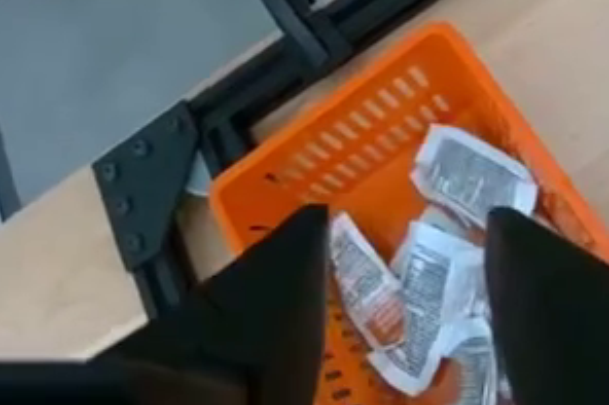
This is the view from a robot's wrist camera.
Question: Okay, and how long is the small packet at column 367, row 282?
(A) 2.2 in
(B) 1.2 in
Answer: A

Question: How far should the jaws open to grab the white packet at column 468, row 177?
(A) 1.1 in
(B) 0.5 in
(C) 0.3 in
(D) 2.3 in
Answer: A

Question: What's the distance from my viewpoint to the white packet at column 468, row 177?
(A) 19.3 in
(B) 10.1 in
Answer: B

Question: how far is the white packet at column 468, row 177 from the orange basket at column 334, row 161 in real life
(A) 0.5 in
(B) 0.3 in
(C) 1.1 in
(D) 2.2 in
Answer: D

